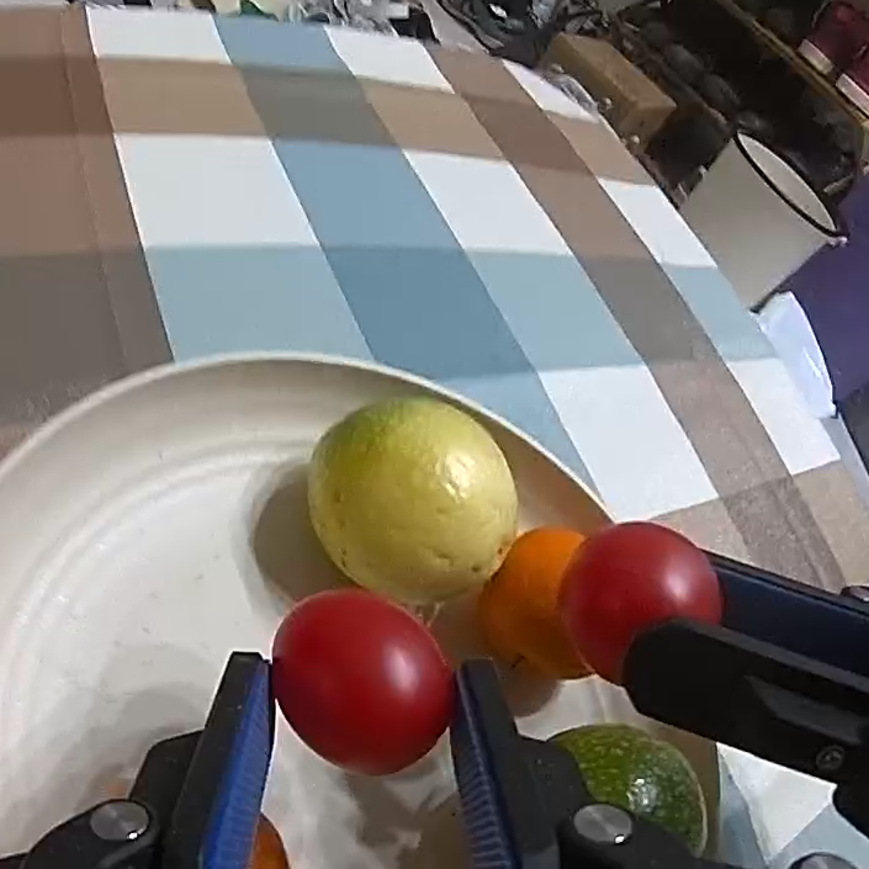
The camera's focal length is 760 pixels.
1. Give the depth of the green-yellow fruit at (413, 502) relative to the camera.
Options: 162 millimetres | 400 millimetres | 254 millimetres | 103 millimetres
162 millimetres
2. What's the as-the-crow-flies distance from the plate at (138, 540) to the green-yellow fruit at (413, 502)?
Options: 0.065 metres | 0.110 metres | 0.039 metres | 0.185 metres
0.065 metres
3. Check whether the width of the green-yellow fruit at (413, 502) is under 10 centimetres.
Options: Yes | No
Yes
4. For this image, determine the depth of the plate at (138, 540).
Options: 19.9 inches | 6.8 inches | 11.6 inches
6.8 inches
